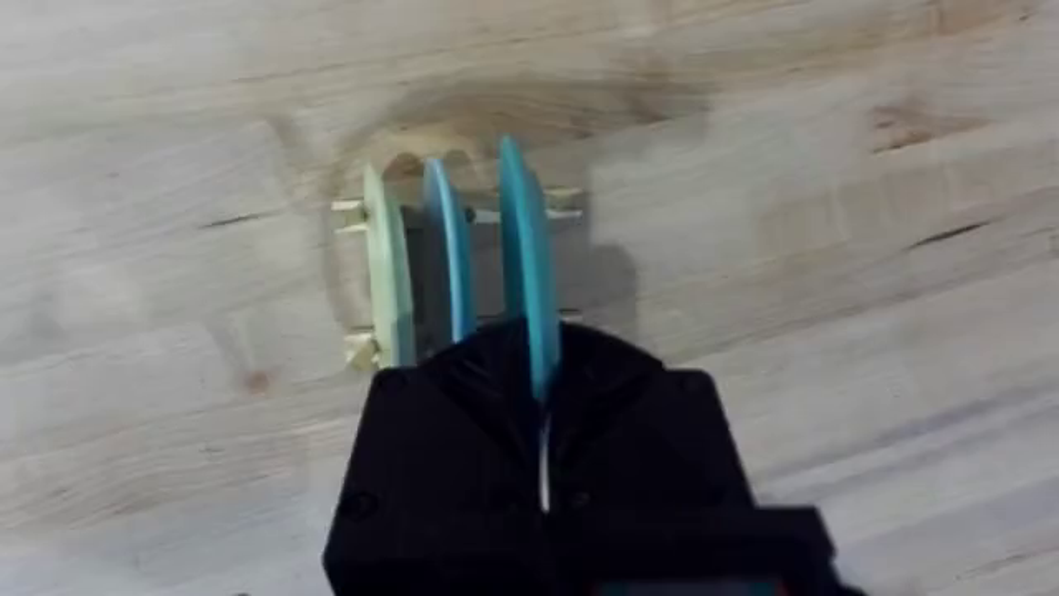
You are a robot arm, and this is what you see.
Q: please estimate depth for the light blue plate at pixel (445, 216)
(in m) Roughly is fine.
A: 0.19m
